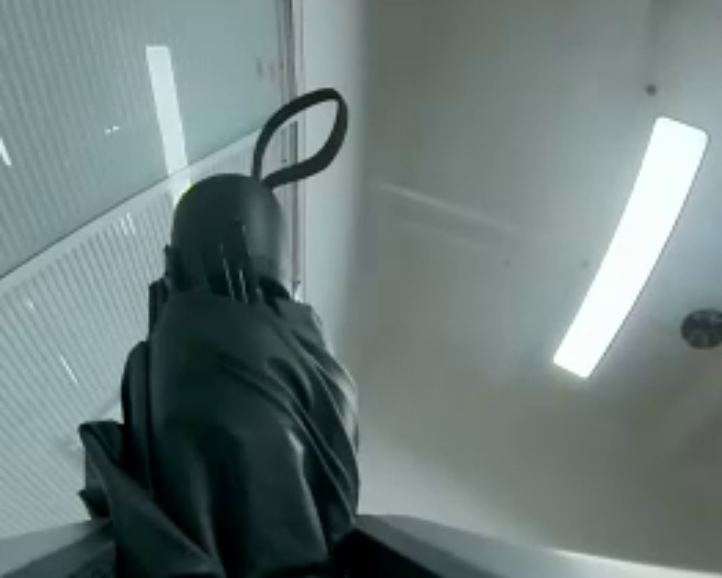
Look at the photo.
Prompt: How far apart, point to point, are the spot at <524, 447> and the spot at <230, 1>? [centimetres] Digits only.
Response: 339

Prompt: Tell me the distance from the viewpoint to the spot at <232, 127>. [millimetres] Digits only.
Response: 1139

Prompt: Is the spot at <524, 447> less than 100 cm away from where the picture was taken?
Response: nope

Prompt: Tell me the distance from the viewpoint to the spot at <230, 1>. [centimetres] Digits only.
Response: 95

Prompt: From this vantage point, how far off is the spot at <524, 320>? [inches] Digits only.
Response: 110

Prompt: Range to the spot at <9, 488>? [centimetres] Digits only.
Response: 75

